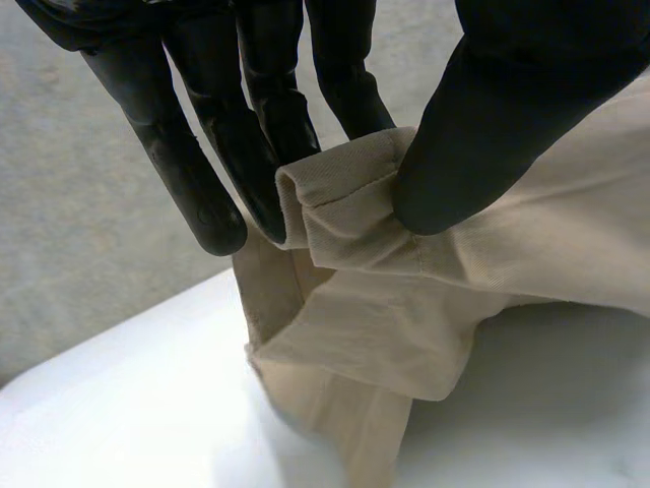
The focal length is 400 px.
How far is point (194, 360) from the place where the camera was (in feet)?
1.766

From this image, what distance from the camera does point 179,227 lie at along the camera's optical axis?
0.736 metres

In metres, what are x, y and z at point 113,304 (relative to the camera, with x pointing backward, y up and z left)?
(-0.718, -0.104, 0.385)

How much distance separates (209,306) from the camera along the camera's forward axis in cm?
66.4

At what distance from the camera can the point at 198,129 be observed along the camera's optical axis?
714 millimetres

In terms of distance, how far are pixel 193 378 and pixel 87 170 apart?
0.404m

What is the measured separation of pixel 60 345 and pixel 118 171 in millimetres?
323

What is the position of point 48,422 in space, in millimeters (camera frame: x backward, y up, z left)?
(-523, -232, 368)

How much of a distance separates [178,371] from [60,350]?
32.1 centimetres

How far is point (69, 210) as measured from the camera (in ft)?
2.165

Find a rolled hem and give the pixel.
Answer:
(339,187)

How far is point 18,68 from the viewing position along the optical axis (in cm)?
59.5

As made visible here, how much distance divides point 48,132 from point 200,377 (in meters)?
0.464

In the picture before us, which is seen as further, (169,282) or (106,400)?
(169,282)

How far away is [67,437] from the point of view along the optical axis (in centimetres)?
48.1

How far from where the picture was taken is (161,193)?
0.712 m
